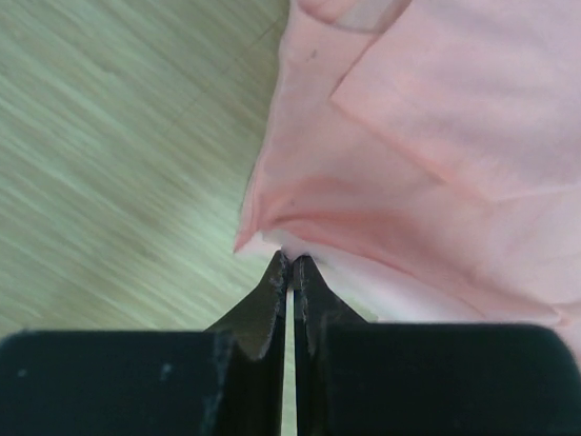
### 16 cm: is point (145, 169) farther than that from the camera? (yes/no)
yes

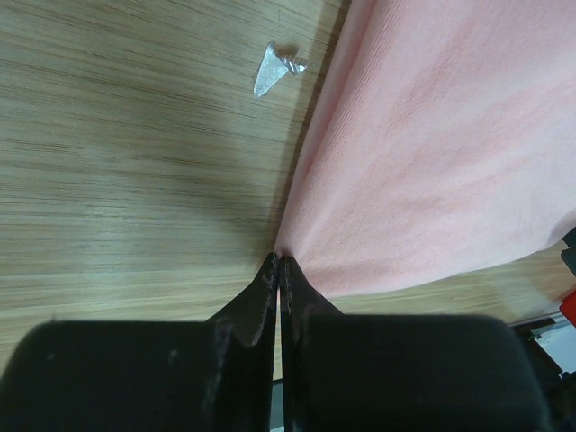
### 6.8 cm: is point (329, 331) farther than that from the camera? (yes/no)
no

